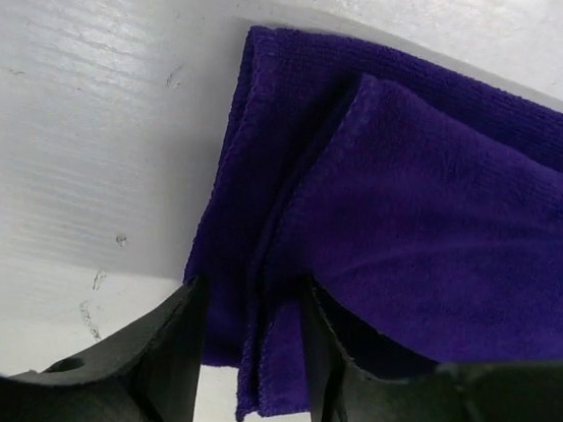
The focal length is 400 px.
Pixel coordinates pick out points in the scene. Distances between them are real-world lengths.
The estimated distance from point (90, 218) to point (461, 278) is 0.14 m.
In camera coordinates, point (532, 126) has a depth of 0.12 m.
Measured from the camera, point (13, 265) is 0.14 m away.
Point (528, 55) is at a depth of 0.11 m.
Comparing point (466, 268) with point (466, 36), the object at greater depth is point (466, 268).
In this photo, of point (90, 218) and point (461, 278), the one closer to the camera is point (90, 218).
